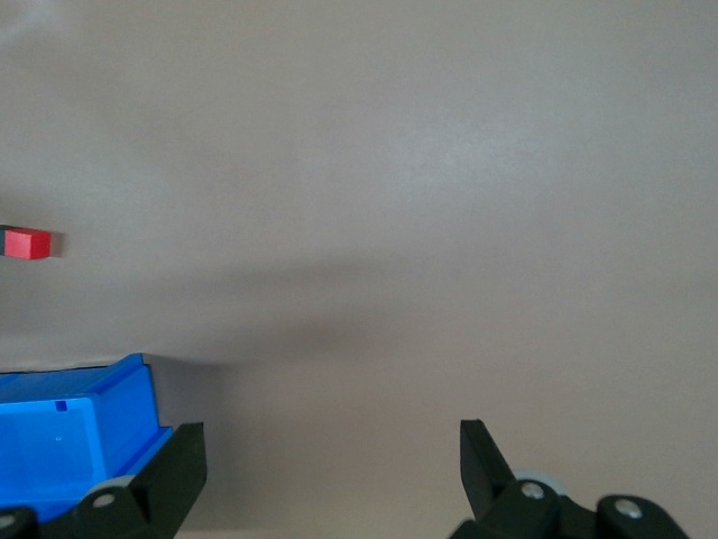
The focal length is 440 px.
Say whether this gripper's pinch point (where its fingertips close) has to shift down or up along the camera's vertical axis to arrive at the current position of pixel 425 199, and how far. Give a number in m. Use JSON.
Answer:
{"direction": "up", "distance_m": 0.153}

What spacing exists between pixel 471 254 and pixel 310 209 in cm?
22.2

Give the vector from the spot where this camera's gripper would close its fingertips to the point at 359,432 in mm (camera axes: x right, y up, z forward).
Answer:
(8, -171, 457)

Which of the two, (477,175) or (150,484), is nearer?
(150,484)

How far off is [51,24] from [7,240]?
29.0 centimetres

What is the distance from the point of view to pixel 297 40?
546 mm

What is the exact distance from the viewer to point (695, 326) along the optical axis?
56.7 centimetres

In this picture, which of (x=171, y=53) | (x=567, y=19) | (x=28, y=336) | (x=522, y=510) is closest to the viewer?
(x=522, y=510)

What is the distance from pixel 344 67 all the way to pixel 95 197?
381 millimetres

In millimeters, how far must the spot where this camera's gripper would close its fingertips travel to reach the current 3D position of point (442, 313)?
440

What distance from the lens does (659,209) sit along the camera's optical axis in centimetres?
54.9

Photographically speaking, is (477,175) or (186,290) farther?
(186,290)

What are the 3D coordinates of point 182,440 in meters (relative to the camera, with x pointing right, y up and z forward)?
(-0.056, -0.053, 0.135)

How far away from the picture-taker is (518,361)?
59.0 cm

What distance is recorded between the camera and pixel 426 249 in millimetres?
576

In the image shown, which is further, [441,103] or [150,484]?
[441,103]

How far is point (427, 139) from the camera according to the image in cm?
55.5

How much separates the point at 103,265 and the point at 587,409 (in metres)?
0.703

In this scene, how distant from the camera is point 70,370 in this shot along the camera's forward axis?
0.625 m

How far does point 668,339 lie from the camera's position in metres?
0.572

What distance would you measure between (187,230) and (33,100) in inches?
10.60

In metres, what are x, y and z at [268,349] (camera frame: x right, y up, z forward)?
(-0.131, -0.110, 0.611)

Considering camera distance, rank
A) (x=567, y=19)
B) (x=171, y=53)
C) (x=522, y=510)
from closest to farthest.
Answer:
(x=522, y=510)
(x=567, y=19)
(x=171, y=53)

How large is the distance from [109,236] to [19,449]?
358 millimetres

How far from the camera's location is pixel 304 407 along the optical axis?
2.034 feet

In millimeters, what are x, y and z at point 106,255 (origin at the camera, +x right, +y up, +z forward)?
(-359, 22, 605)

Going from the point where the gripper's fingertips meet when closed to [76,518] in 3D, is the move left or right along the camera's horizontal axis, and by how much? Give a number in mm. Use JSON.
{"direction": "left", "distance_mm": 55}
